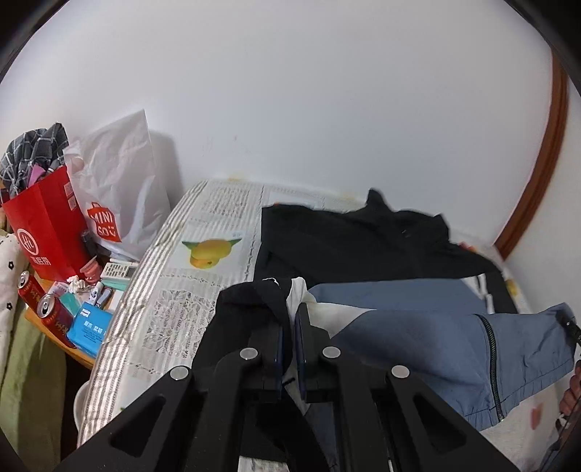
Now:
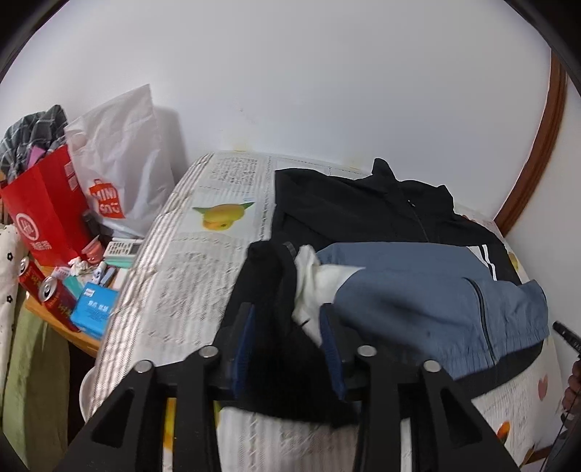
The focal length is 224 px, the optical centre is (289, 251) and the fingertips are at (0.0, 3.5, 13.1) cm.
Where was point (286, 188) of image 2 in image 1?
[273, 226]
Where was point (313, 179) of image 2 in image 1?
[301, 215]
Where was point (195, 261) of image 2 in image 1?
[181, 299]
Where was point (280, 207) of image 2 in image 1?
[265, 246]
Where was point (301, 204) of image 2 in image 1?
[287, 242]
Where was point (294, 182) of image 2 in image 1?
[282, 218]
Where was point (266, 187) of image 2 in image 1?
[256, 221]
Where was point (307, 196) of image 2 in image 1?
[293, 234]
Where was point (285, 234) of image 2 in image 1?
[268, 274]
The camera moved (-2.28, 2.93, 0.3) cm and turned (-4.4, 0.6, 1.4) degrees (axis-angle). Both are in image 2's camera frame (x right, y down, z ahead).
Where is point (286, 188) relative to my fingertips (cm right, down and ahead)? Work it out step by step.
Same point in image 1: (273, 226)
Lens distortion: small
With the camera's turn undone = (273, 226) rotated by (4.4, -0.6, -1.4) degrees = (270, 209)
Shift in y = 209 − 188 = 21 px
Pixels from centre = 209 − 251 = -42 px
Depth = (focal length × move down − pixels from centre × move ahead) ÷ shift = (224 × 2.93 − (-42) × 0.3) ÷ 21 = (656.32 − (-12.6)) ÷ 21 = 668.92 ÷ 21 = 31.9 cm
Right of the camera ≈ -0.4 cm
Down from the camera ≈ -9.3 cm
From the fingertips = (right, down, depth) − fingertips = (-0.4, -9.3, 31.9) − (0.0, 3.5, 13.1) = (-0.4, -12.8, 18.8) cm
Would closing now pinch that exact spot? no
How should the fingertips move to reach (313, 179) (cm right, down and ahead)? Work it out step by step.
Same point in image 1: (301, 215)
Lens distortion: too large to triangulate
Depth by eye ≈ 35.0 cm
Right of the camera ≈ 3.9 cm
Down from the camera ≈ -11.8 cm
From the fingertips = (right, down, depth) − fingertips = (3.9, -11.8, 35.0) − (0.0, 3.5, 13.1) = (3.9, -15.3, 21.9) cm
Would closing now pinch that exact spot? no
